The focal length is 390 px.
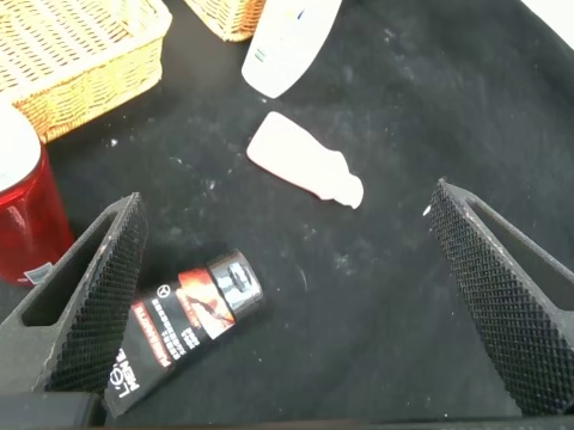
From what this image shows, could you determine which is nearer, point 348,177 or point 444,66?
point 348,177

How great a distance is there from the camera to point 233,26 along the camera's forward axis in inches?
15.74

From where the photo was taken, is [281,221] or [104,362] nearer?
[104,362]

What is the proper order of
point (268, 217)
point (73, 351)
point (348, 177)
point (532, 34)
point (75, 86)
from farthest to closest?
1. point (532, 34)
2. point (348, 177)
3. point (268, 217)
4. point (75, 86)
5. point (73, 351)

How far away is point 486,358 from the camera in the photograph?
375 millimetres

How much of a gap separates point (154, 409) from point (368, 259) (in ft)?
0.727

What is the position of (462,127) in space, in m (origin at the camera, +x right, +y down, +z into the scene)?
(0.216, -0.109, 0.494)

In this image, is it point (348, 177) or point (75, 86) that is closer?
point (75, 86)

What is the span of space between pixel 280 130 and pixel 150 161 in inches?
4.80

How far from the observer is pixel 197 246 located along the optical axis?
315 millimetres

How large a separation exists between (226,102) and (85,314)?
0.332 m

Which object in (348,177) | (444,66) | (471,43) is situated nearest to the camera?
(348,177)

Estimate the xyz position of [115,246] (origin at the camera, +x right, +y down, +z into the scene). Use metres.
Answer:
(-0.045, 0.008, 0.097)

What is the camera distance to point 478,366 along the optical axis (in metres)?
0.368

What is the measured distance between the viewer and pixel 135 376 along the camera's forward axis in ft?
0.824

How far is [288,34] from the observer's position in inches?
13.42

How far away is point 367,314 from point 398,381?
5.9 centimetres

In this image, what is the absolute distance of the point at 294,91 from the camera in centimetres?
42.0

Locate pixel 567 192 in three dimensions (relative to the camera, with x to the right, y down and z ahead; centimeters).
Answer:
(35.2, -2.8, 51.3)

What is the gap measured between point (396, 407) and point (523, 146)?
1.251ft

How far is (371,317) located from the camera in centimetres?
34.8

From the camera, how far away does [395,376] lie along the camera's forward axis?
0.334 metres

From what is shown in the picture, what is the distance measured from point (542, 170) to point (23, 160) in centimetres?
56.6
